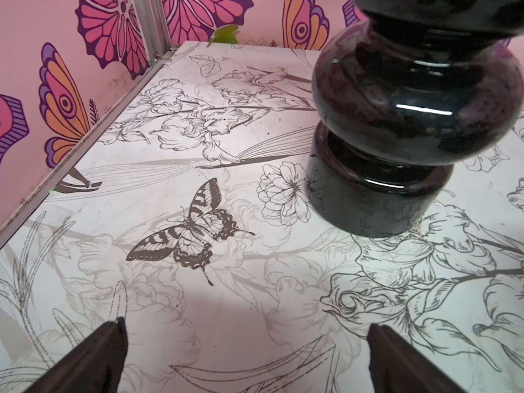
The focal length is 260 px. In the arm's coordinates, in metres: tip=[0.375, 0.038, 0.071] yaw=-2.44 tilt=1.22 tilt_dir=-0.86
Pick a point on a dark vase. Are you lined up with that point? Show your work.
Dark vase: pixel (419, 83)
Spot straight below the gripper: (250, 375)
Error right in the image: about 0.079 m
Error up in the image: about 0.085 m
Image right, in the arm's axes = (cos(yaw), sin(yaw)) = (cos(-2.44), sin(-2.44)) = (-0.764, -0.645)
Image up, in the arm's axes = (-sin(yaw), cos(yaw)) = (0.645, -0.764)
Move = error right * image right + error up * image up = 0.079 * (-0.764, -0.645) + 0.085 * (0.645, -0.764) = (-0.006, -0.116) m
Goal = tip + move = (0.375, 0.038) + (-0.006, -0.116) = (0.369, -0.078) m
Distance to move = sqrt((-0.006)^2 + (-0.116)^2) = 0.116 m
Lined up (within 0.02 m)? 0.116 >= 0.02, so no
